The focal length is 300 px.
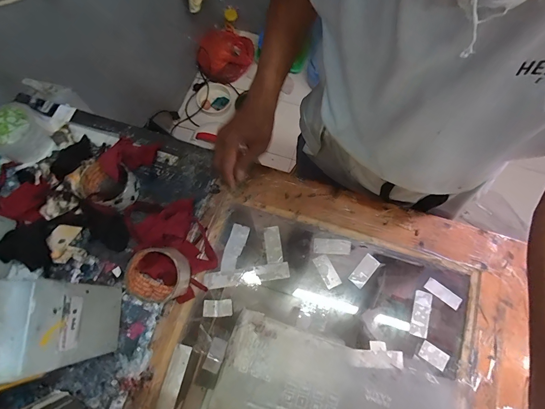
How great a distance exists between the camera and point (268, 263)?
0.507 meters

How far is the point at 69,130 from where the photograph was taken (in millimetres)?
558

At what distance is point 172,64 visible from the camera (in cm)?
160.3

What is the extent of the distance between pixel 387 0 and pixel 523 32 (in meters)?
0.100

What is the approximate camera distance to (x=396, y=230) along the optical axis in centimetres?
52.1

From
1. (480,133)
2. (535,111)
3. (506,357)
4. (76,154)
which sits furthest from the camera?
(76,154)

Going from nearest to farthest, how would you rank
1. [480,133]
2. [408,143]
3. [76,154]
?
[480,133] < [408,143] < [76,154]

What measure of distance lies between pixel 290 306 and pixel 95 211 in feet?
1.191

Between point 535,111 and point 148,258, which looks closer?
point 535,111

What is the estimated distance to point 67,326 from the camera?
0.347m

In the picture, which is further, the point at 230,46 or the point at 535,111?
the point at 230,46

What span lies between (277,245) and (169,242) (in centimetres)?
17.8

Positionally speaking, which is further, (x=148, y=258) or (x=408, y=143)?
(x=148, y=258)

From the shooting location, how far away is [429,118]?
29.2 centimetres

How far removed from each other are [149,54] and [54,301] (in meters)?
1.448

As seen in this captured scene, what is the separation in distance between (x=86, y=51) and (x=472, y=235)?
1430 mm

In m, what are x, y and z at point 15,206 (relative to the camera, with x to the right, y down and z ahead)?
(-0.429, 0.004, 0.504)

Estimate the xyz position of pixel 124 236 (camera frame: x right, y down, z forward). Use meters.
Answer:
(-0.249, 0.055, 0.508)

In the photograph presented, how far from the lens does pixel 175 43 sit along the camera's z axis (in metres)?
1.567

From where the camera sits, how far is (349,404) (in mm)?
442

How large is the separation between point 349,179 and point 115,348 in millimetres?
472

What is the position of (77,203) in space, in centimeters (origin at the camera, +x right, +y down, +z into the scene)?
(-32.4, -0.2, 50.0)

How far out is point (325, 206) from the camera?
53.5 cm
